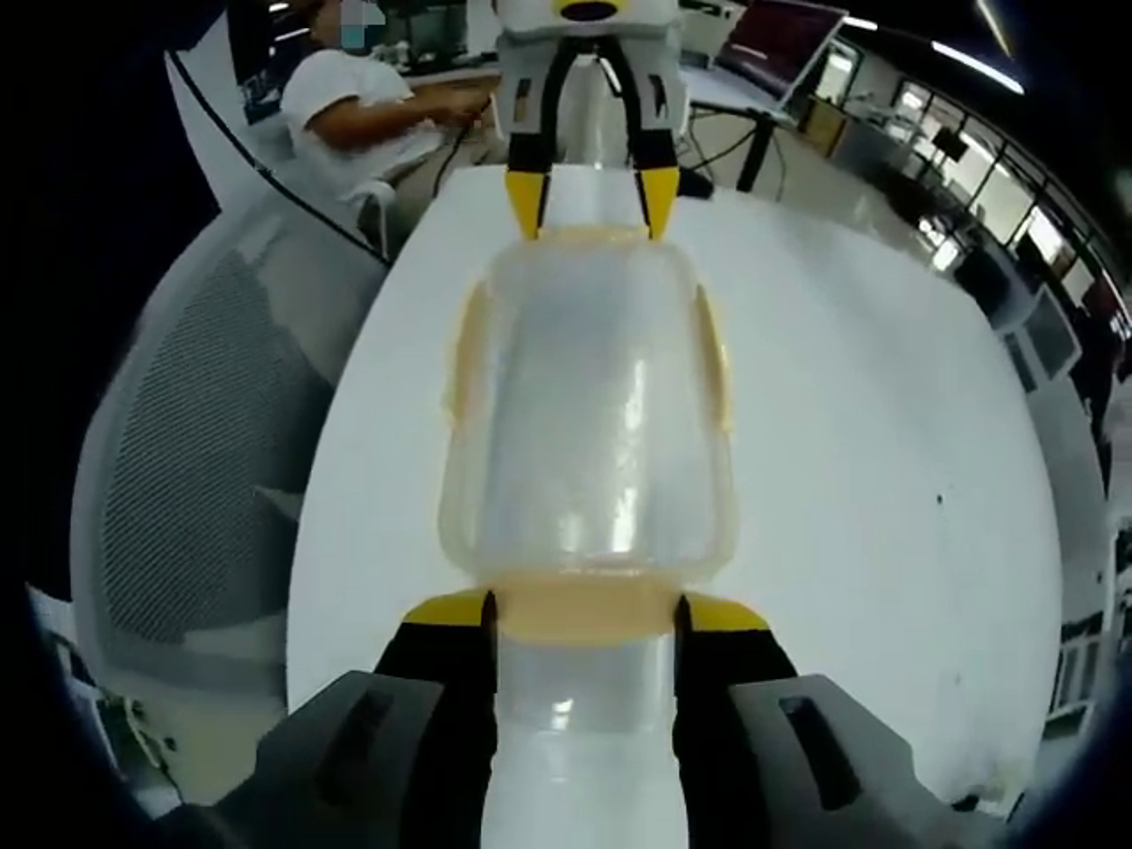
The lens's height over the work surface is 235 mm.
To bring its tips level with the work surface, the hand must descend 97 mm.
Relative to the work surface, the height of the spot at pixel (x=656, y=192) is 144 mm.
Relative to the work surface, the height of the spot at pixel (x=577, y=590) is 106 mm.
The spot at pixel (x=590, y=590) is 106 mm above the work surface.
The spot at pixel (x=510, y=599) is 106 mm above the work surface.
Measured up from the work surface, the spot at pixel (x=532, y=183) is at 144 mm.
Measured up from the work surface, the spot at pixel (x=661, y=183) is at 150 mm.
